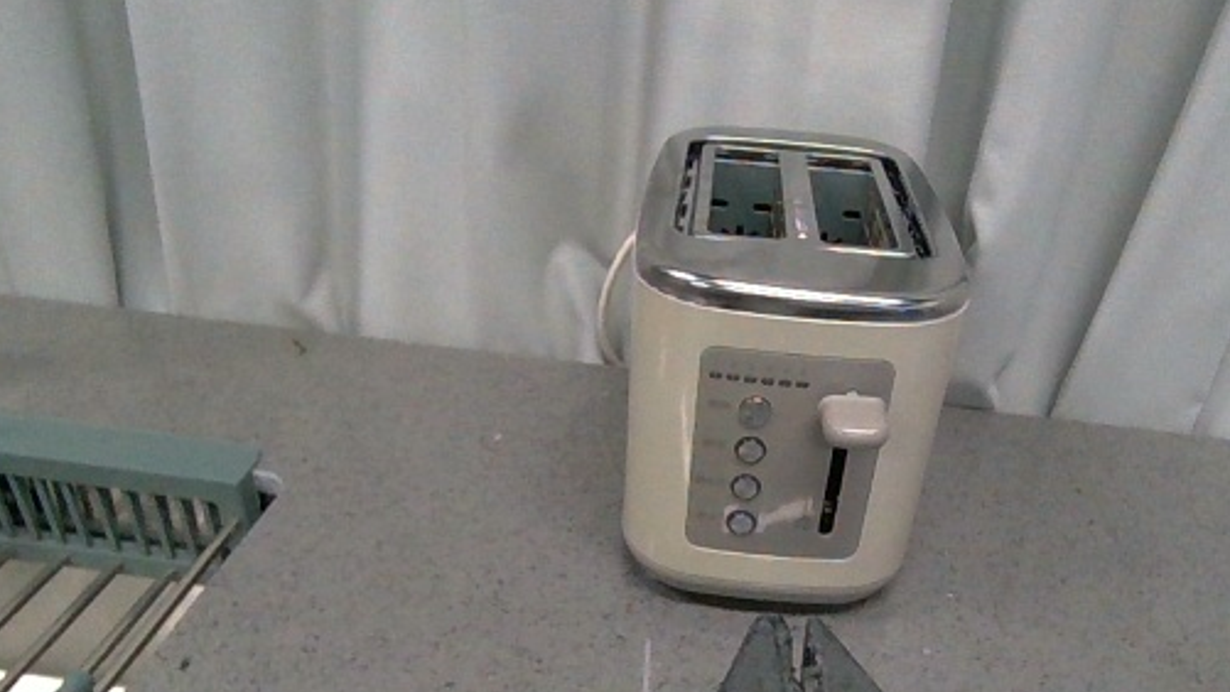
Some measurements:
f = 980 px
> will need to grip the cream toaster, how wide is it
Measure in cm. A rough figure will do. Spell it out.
Fourteen centimetres
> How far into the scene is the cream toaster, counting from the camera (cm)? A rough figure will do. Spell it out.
Forty-two centimetres
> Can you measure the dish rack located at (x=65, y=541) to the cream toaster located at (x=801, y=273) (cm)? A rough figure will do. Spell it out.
Fifty centimetres
